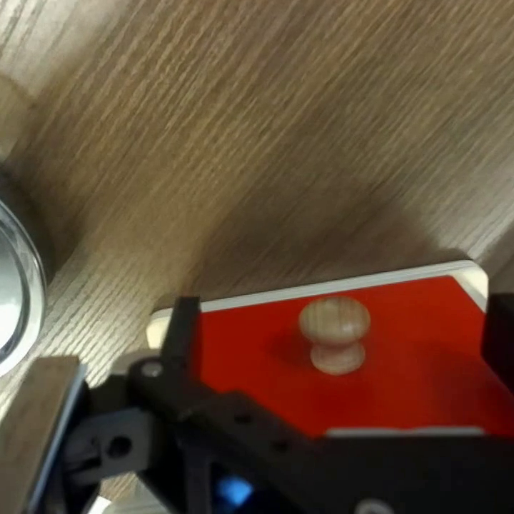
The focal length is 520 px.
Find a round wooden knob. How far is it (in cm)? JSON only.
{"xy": [334, 320], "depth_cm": 17.9}
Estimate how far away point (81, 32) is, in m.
0.18
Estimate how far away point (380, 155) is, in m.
0.20
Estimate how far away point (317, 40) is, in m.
0.19
